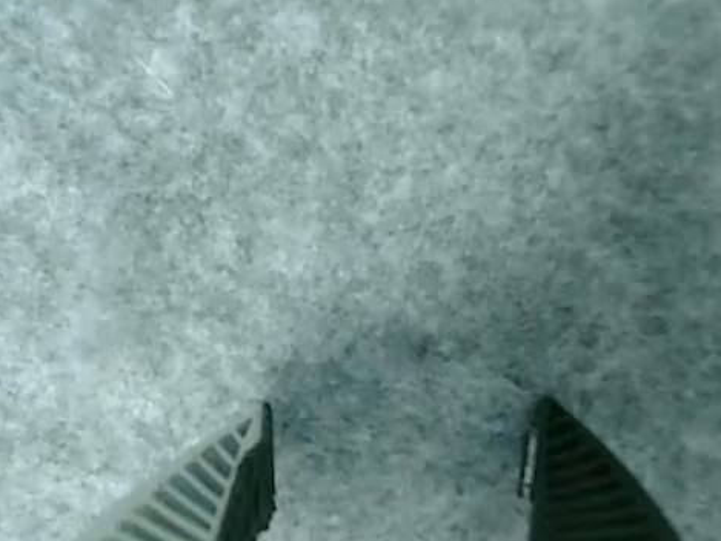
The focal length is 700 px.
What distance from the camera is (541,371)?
0.120 meters

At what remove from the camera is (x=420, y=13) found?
0.352 ft

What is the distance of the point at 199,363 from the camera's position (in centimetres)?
12.0

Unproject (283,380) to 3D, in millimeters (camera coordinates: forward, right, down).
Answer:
(121, -13, 19)

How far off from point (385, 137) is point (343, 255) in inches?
0.79

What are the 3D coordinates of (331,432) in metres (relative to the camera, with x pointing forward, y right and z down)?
(0.123, -0.005, 0.029)

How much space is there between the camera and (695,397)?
4.74 inches

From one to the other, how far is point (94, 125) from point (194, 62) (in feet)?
0.063

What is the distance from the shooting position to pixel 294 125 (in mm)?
111

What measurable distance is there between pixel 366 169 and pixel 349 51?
0.71 inches

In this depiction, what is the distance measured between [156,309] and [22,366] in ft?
0.088

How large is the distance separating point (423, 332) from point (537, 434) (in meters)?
0.024

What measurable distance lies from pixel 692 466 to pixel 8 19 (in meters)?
0.134

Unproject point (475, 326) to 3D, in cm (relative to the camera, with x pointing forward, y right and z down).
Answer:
(11.8, 1.9, 0.9)

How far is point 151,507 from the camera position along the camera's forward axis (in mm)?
90

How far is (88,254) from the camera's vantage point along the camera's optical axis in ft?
0.380

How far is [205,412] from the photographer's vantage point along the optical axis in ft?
0.401

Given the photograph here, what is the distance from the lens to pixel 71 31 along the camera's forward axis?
10.8 cm
